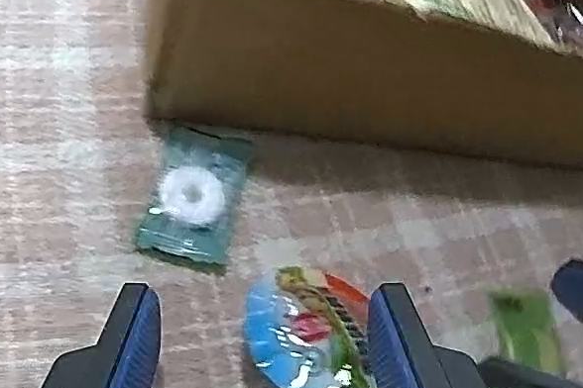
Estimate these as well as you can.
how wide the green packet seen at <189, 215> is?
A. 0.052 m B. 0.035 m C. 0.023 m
C. 0.023 m
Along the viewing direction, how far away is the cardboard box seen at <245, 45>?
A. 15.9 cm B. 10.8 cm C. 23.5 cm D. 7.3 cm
A. 15.9 cm
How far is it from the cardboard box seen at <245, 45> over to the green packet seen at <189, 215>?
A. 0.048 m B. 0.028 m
A. 0.048 m
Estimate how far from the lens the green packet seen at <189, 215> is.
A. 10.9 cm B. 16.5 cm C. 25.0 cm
B. 16.5 cm
